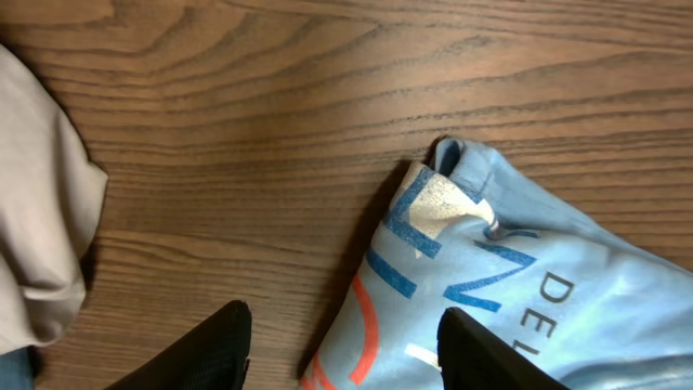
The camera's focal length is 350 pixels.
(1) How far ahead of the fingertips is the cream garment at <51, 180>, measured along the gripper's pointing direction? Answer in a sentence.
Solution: Along the tool axis, the cream garment at <51, 180> sits beyond the tool tip by 86 mm.
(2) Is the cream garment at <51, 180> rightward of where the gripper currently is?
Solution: no
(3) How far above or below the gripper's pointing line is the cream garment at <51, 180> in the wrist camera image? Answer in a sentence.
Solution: The end-effector-frame vertical offset from the gripper line to the cream garment at <51, 180> comes out to 4 mm up.
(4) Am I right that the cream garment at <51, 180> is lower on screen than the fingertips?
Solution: No.
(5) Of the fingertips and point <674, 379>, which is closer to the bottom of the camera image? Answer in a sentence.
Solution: Point <674, 379> is nearer the bottom of the camera image than the fingertips.
